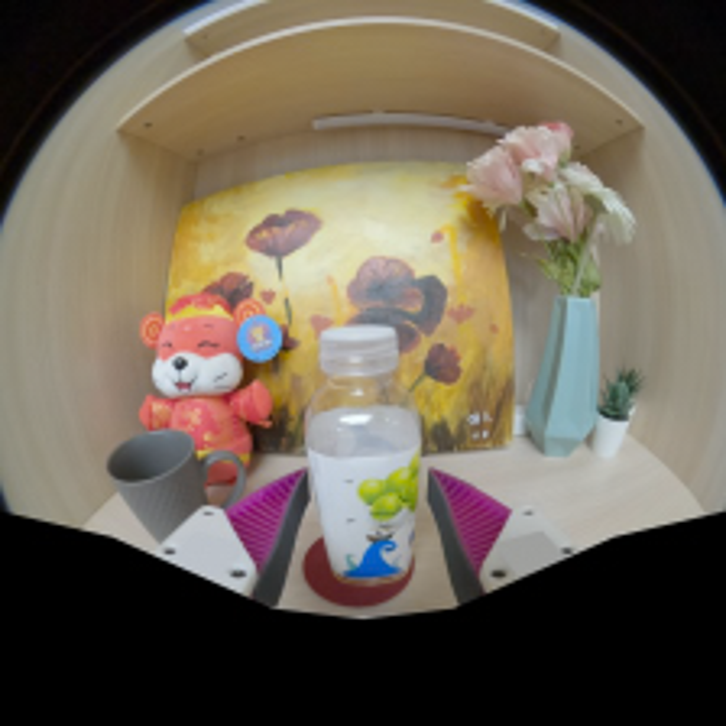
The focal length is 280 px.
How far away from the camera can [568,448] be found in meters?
0.28

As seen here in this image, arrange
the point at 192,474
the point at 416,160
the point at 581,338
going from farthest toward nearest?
the point at 416,160 > the point at 581,338 > the point at 192,474

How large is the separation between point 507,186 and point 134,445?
17.46 inches

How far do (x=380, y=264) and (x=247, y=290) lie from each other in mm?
177

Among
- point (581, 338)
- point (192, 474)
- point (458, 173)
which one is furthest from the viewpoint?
point (458, 173)

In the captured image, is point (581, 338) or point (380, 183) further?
point (380, 183)

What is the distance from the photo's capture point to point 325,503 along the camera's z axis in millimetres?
141

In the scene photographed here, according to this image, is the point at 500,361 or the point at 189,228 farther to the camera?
the point at 189,228

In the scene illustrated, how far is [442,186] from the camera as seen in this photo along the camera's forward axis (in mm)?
320

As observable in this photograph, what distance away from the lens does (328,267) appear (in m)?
0.34

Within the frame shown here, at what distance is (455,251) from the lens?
322 millimetres

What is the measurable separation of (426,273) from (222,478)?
342 millimetres

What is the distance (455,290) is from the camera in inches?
12.77

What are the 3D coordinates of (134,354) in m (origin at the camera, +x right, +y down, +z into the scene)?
(-0.324, -0.010, 0.300)

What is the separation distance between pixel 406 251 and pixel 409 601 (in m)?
0.36

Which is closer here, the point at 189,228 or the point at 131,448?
the point at 131,448

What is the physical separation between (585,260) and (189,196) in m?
0.62

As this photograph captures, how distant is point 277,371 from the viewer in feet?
1.13

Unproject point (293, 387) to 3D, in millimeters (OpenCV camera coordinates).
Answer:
(-87, 31, 342)

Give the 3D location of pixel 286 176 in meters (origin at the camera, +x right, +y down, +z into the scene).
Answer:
(-0.113, -0.273, 0.341)

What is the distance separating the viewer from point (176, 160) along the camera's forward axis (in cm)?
30.5

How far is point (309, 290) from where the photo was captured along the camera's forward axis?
33.9 cm

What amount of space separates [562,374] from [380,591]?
28.9 cm
